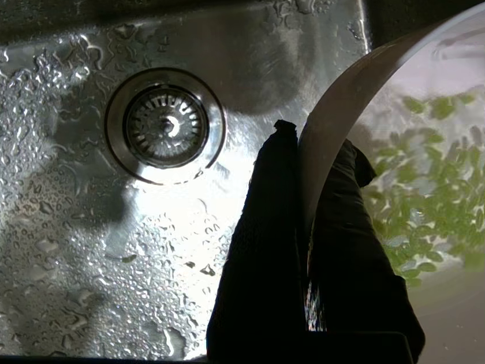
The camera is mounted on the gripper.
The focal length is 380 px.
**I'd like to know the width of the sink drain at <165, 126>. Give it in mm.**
115 mm

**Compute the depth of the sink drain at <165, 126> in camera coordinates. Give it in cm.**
37.3 cm

